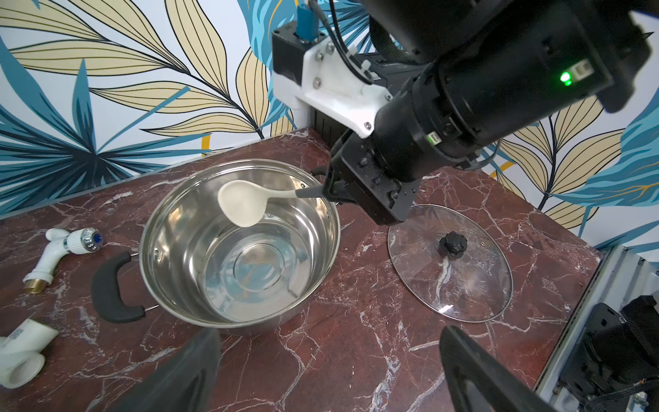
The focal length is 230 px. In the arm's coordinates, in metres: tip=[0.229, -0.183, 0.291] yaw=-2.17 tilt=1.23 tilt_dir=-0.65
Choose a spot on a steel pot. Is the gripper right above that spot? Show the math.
Steel pot: pixel (232, 278)
Going straight down, the gripper lands at: (299, 404)
Error right in the picture: about -0.128 m
Error up in the picture: about 0.155 m
Picture right, in the arm's axes = (cos(yaw), sin(yaw)) = (cos(-2.17), sin(-2.17)) = (-0.564, -0.826)
Picture up, in the arm's axes = (-sin(yaw), cos(yaw)) = (0.826, -0.564)
Move = error right * picture right + error up * picture up = -0.128 * (-0.564, -0.826) + 0.155 * (0.826, -0.564) = (0.200, 0.018) m
Target = tip + move = (0.229, -0.183) + (0.200, 0.018) = (0.429, -0.165) m
Distance to move = sqrt(0.200^2 + 0.018^2) = 0.201 m
Lined up (within 0.02 m)? 0.201 >= 0.02, so no
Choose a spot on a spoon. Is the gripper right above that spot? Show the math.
Spoon: pixel (243, 198)
Going straight down, the gripper lands at: (299, 404)
Error right in the picture: about -0.116 m
Error up in the picture: about 0.238 m
Picture right, in the arm's axes = (cos(yaw), sin(yaw)) = (cos(-2.17), sin(-2.17)) = (-0.564, -0.826)
Picture up, in the arm's axes = (-sin(yaw), cos(yaw)) = (0.826, -0.564)
Move = error right * picture right + error up * picture up = -0.116 * (-0.564, -0.826) + 0.238 * (0.826, -0.564) = (0.262, -0.038) m
Target = tip + move = (0.229, -0.183) + (0.262, -0.038) = (0.491, -0.221) m
Distance to move = sqrt(0.262^2 + (-0.038)^2) = 0.265 m
Lined up (within 0.02 m)? 0.265 >= 0.02, so no
